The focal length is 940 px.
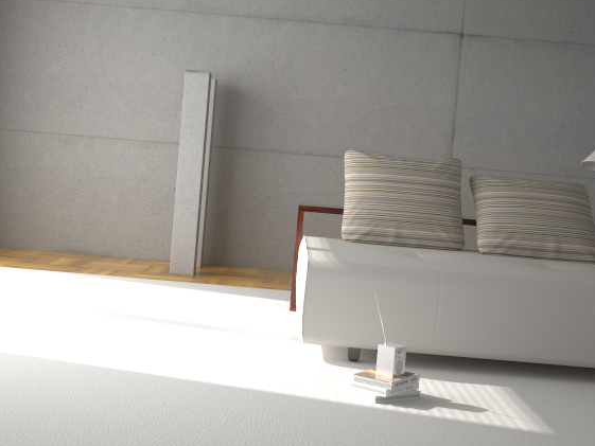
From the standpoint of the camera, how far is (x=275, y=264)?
8.71 m

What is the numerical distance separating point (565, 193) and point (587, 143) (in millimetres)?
2716

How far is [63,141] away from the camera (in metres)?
8.63

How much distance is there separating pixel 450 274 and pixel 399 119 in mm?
4088

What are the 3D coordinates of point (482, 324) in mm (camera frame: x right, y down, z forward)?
(924, 509, 4724)

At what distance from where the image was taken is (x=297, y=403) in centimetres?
389

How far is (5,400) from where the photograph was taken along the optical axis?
3543 millimetres

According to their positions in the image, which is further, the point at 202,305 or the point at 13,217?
the point at 13,217

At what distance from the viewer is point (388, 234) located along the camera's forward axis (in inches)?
234

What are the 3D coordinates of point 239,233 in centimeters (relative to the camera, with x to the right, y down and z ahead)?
(-54, 10, 869)

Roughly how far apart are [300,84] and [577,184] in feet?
10.3

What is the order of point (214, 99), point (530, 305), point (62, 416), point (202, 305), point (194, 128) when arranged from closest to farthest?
point (62, 416) → point (530, 305) → point (202, 305) → point (194, 128) → point (214, 99)

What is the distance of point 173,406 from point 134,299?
8.72ft

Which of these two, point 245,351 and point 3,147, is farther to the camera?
point 3,147

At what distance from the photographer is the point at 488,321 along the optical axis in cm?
472

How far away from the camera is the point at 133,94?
861 cm

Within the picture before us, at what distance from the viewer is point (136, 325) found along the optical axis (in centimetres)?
531

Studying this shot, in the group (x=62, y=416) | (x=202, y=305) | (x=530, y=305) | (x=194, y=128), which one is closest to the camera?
(x=62, y=416)

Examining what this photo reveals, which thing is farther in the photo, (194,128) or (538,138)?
(538,138)

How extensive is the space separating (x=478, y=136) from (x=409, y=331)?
14.1 feet

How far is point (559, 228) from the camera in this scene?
19.4 ft

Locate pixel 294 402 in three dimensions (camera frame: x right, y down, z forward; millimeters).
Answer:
(-13, 741, 3901)

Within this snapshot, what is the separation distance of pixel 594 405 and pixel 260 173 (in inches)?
191
